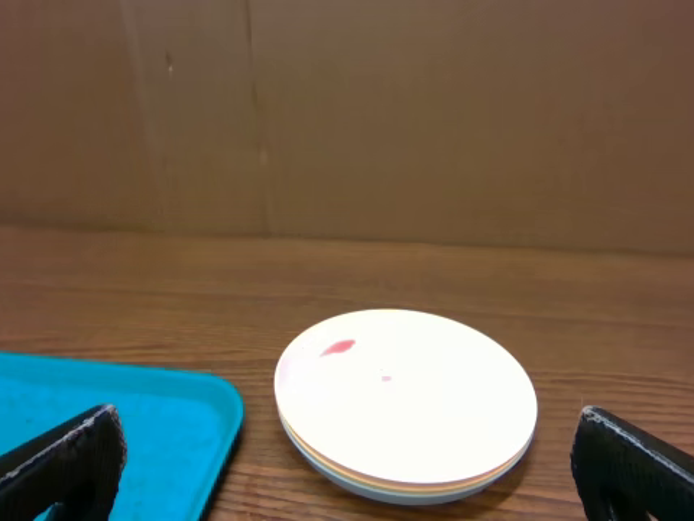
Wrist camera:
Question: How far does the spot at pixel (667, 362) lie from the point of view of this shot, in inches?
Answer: 15.9 inches

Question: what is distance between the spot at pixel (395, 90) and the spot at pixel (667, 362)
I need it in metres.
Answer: 0.387 metres

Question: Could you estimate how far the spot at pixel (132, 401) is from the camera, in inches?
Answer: 14.1 inches

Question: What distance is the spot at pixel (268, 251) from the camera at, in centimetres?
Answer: 61.2 centimetres

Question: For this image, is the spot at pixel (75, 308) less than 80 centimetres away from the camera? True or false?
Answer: True

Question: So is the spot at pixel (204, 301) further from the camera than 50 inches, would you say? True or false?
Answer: False

